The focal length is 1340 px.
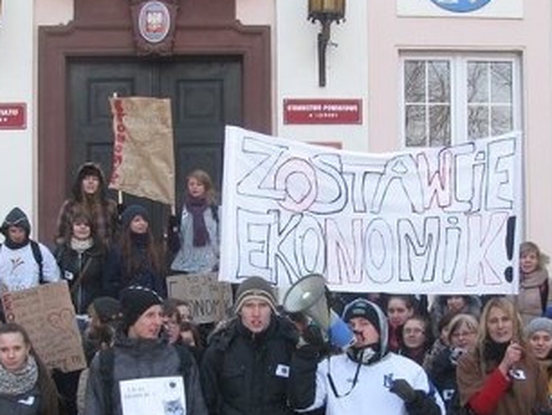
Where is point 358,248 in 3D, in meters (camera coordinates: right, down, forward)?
(0.60, 0.30, 9.87)

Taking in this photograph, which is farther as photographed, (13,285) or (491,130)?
(491,130)

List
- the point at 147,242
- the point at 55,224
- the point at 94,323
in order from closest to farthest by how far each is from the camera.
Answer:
1. the point at 94,323
2. the point at 147,242
3. the point at 55,224

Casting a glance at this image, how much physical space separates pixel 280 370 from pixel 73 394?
6.24 ft

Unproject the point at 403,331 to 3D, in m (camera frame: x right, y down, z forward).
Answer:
(0.86, 0.84, 9.08)

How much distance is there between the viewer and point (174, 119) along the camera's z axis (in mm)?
12908

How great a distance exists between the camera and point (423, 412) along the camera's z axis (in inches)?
278

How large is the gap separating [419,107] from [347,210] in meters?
3.33

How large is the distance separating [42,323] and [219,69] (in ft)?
15.0

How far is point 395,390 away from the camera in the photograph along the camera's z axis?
7.00 m

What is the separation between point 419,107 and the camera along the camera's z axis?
512 inches

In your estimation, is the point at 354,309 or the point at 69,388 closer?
the point at 354,309

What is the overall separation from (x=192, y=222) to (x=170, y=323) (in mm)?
3171

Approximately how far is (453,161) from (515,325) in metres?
2.67

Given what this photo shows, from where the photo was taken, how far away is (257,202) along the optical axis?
975cm

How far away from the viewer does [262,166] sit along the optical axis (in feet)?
32.3

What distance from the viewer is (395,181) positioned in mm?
10054

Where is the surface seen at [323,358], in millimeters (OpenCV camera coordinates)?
(264, 830, 7378)

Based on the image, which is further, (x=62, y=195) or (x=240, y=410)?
(x=62, y=195)

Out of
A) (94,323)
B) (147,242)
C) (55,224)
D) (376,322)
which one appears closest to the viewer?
(376,322)

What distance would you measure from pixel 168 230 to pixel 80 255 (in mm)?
1067

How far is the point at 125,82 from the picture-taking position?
12904 mm

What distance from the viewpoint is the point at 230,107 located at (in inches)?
509
